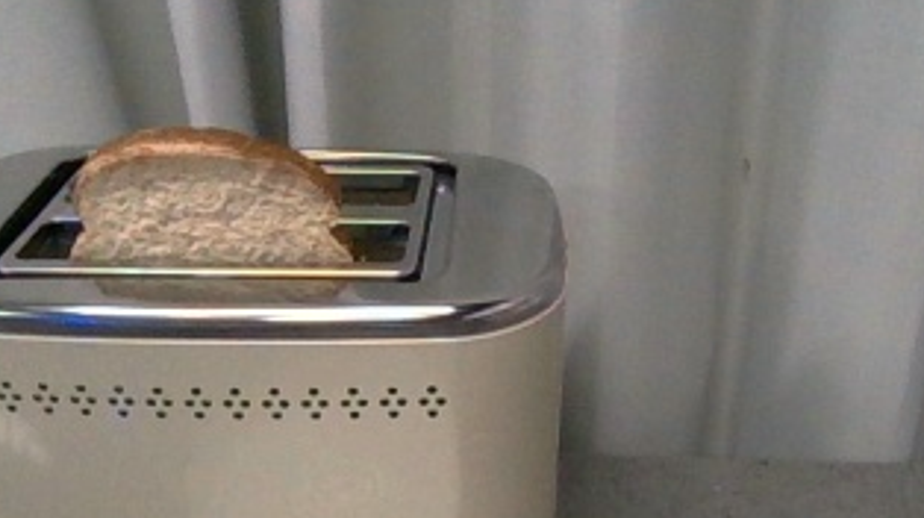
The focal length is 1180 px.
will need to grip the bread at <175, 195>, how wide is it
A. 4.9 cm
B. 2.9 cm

A

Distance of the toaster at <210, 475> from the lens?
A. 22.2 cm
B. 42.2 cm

B

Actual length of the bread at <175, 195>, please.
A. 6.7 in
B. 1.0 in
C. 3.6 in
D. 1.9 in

C

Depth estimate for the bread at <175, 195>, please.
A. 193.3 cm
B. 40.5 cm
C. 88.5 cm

B

